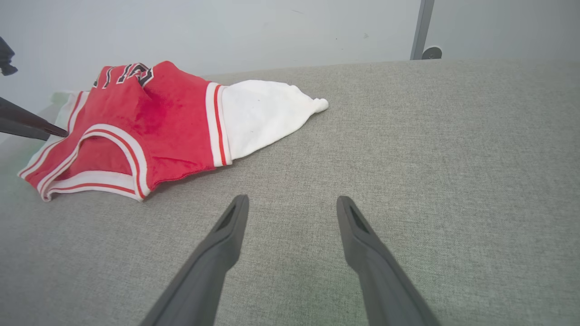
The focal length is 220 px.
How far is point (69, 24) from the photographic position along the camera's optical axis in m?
0.577

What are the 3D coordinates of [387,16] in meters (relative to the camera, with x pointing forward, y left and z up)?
(0.457, -0.203, 0.303)

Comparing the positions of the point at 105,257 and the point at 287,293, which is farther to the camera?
the point at 105,257

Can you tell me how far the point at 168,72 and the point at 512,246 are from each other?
0.353 metres

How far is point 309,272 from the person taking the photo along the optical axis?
0.154 meters

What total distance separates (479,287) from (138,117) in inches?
12.78

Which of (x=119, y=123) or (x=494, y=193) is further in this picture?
(x=119, y=123)

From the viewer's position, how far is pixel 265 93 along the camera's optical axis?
10.68 inches

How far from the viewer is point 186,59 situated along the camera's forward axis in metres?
0.613

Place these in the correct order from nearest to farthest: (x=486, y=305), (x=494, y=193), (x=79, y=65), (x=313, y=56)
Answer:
(x=486, y=305), (x=494, y=193), (x=313, y=56), (x=79, y=65)

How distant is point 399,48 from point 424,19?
0.240 ft

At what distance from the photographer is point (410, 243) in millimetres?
153

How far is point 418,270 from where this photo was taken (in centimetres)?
14.3

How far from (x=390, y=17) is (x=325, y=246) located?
1.647 feet

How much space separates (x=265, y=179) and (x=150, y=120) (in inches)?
5.91

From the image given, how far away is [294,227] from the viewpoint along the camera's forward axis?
0.174 metres

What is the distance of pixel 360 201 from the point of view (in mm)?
177

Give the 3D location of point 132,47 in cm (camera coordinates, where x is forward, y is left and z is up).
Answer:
(60.9, 43.2, 32.1)

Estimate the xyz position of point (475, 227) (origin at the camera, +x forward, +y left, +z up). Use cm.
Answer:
(15.1, -12.8, -4.5)

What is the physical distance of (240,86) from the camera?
282mm

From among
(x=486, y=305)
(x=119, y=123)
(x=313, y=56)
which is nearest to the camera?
(x=486, y=305)

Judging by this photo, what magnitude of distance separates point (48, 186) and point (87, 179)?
59 mm

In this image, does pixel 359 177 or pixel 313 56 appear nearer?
pixel 359 177
